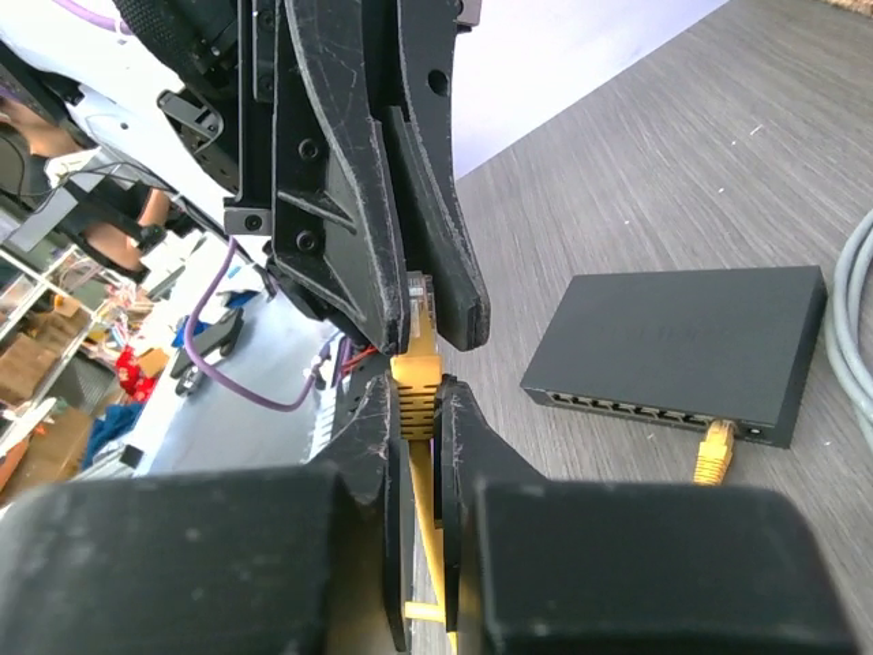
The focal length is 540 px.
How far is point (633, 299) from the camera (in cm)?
35.1
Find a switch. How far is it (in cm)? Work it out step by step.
Pixel: (682, 341)
Opposite edges: (553, 313), (810, 359)
Size in pixels = sqrt((810 - 553)^2 + (359 - 313)^2) = 261 px
Real size ≈ 15.9 cm
Distance = focal length * real size / size in pixels = 540 * 15.9 / 261 = 32.9 cm
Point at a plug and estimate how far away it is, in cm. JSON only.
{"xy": [412, 380], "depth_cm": 13.1}
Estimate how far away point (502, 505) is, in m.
0.040
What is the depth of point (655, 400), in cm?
29.4
